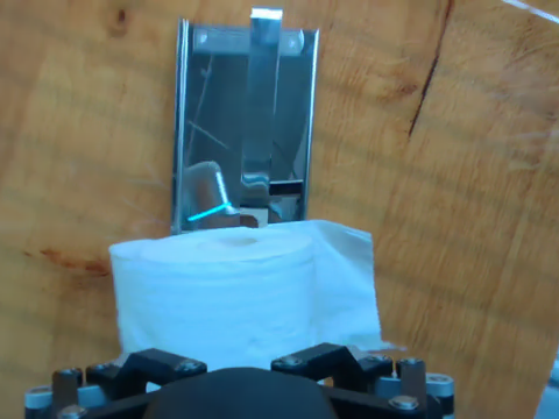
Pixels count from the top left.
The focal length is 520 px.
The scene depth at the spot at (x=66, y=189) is 14.8 inches.
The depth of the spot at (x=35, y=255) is 14.8 inches.
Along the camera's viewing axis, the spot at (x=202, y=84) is 14.9 inches out.
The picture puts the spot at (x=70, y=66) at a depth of 14.7 inches.
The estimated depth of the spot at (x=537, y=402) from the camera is 16.7 inches.
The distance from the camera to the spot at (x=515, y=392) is 16.6 inches.
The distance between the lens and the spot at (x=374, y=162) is 15.9 inches.
